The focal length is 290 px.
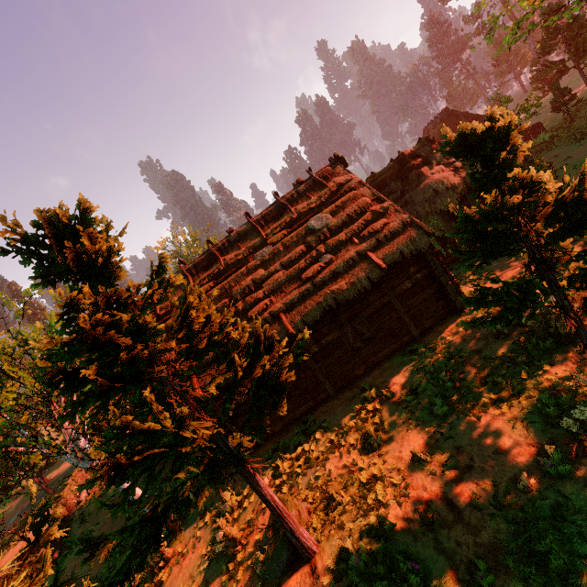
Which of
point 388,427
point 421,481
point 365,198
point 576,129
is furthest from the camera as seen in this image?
point 576,129

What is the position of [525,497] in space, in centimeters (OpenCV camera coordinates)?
(419, 369, 531)

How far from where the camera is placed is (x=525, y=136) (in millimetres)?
30438

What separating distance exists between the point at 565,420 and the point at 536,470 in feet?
3.66

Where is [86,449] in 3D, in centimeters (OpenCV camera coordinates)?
(-704, 532, 999)

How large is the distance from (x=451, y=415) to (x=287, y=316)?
5915mm

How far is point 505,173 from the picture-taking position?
5.35m

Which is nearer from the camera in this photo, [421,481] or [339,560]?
[339,560]

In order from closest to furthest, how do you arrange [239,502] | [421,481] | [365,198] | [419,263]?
[421,481], [239,502], [419,263], [365,198]

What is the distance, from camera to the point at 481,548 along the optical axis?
16.6 feet

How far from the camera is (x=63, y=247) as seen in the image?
5449mm

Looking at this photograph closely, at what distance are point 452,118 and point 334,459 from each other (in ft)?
126

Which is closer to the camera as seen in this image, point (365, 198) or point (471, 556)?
point (471, 556)

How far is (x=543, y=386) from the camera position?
22.9 feet

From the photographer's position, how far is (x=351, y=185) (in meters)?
12.8

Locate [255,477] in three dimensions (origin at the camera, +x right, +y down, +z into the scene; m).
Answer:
(-0.78, 3.79, 6.05)

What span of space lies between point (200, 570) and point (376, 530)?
5.82 metres

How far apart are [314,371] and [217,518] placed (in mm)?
5536

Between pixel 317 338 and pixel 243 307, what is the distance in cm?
323

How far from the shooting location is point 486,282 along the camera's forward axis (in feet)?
40.7

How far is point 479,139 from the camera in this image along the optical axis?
5.27m

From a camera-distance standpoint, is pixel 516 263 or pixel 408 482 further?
pixel 516 263

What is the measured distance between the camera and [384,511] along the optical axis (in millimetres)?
6285
